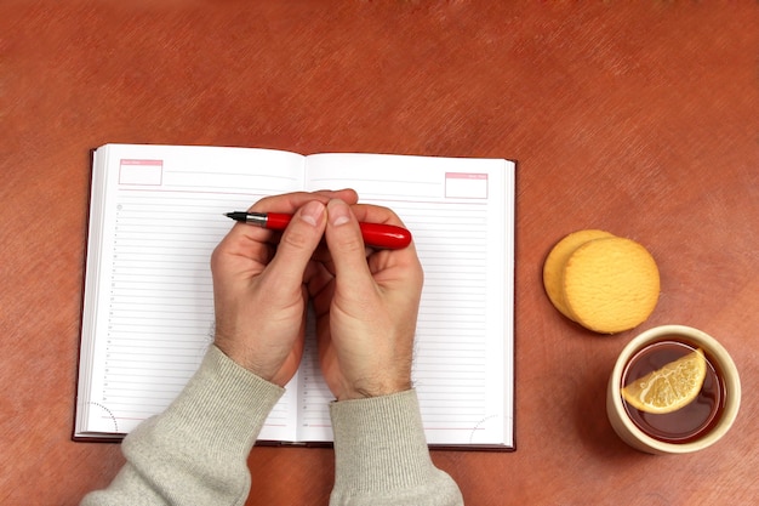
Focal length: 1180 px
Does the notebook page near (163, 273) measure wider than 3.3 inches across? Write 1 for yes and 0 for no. 1
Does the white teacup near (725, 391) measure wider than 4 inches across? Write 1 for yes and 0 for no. 0
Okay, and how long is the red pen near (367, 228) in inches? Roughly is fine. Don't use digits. five inches
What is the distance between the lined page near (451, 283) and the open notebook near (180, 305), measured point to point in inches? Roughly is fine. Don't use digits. seven inches
